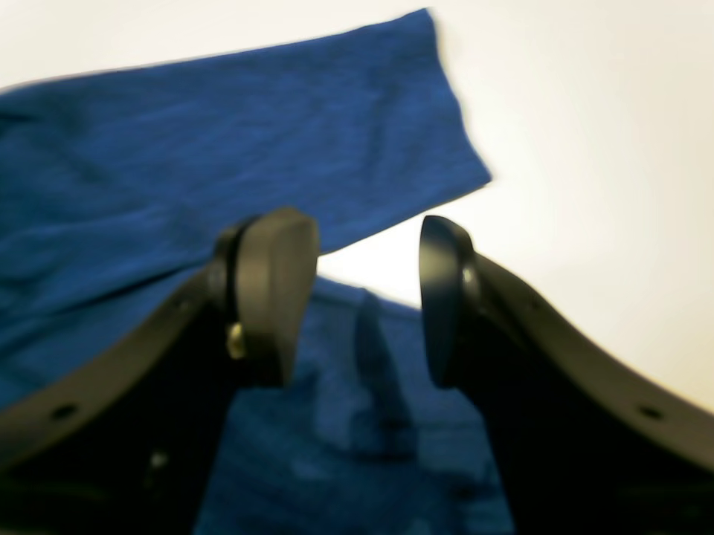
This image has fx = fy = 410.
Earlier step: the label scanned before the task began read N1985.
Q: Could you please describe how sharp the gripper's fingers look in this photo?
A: Blurry and out of focus
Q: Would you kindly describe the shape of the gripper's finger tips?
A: The finger tips are rounded.
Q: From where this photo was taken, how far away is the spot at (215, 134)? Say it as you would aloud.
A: twenty centimetres
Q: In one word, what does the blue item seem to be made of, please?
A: Fabric
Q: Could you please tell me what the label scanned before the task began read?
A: The label read N1985.
